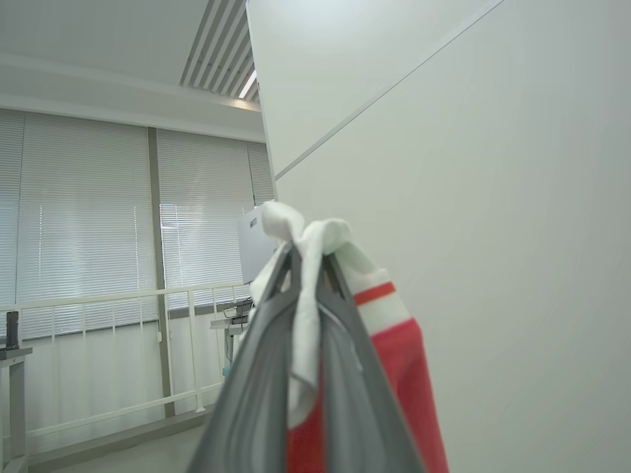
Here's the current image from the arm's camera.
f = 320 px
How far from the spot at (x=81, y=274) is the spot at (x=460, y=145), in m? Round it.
Around 2.8 m

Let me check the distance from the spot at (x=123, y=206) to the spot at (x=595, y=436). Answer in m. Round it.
Around 3.1 m

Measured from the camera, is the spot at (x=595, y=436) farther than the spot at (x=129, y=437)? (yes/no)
No

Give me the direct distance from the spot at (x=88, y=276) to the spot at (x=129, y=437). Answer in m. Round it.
Around 1.2 m

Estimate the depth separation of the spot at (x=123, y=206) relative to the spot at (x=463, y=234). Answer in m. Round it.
Around 2.0 m

